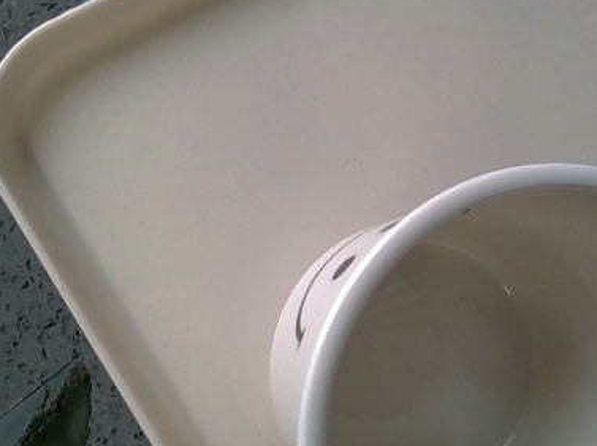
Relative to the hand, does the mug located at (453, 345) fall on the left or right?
The mug located at (453, 345) lies to the gripper's right.

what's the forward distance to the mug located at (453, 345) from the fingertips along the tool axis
The forward distance from the fingertips along the approach axis to the mug located at (453, 345) is 0.082 m.

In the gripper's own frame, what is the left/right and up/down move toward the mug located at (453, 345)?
To center the mug located at (453, 345) on the tool axis, the gripper moves 0.040 m to the right and 0.060 m down.

